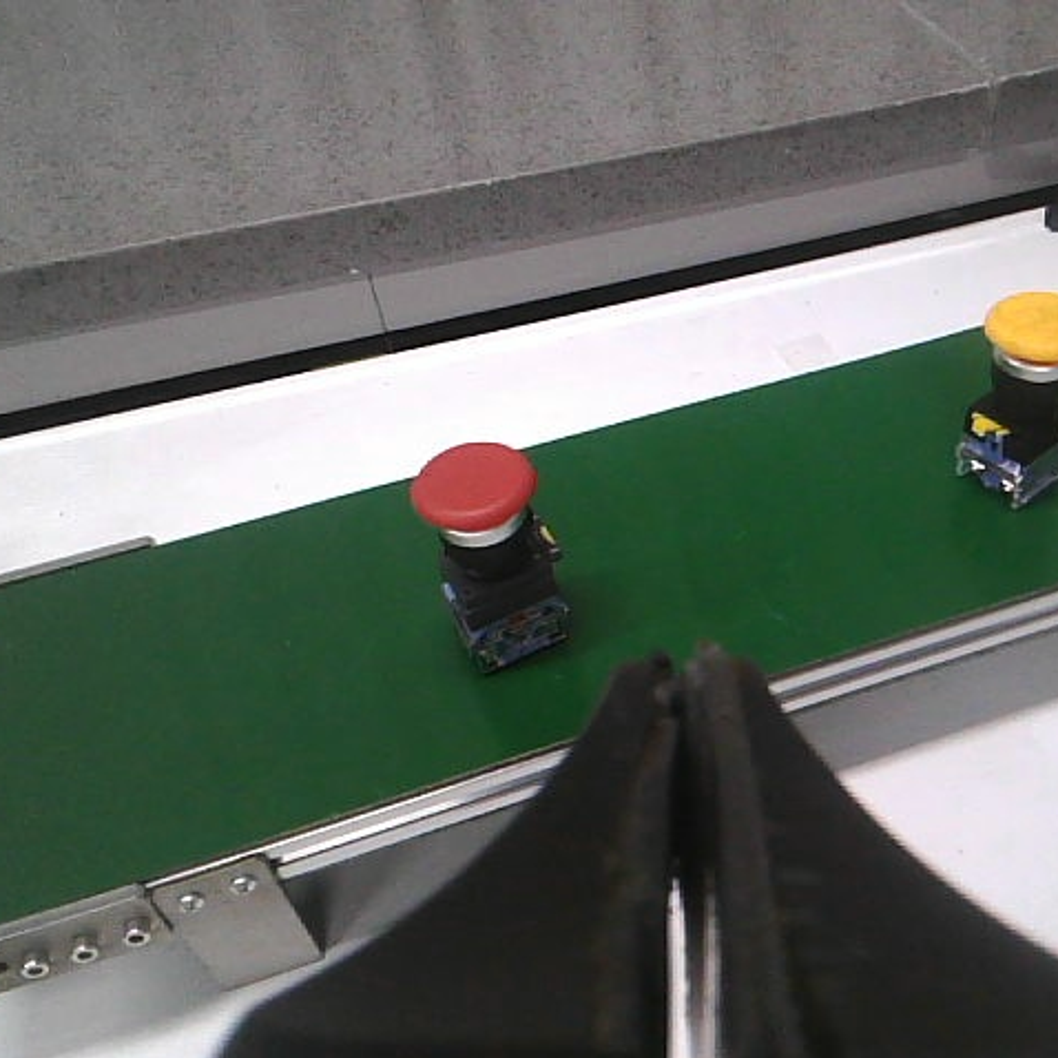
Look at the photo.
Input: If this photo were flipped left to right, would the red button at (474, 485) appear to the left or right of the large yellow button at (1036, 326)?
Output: right
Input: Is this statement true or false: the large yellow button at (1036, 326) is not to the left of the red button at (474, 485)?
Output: true
